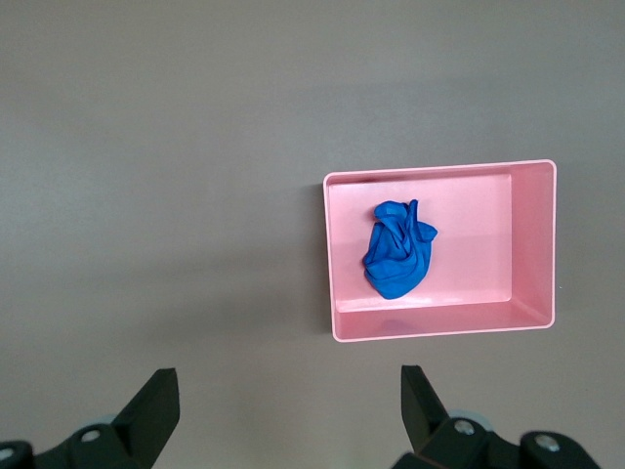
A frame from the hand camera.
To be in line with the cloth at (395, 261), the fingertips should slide 14.1cm to the right.
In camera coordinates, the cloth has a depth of 59.0cm.
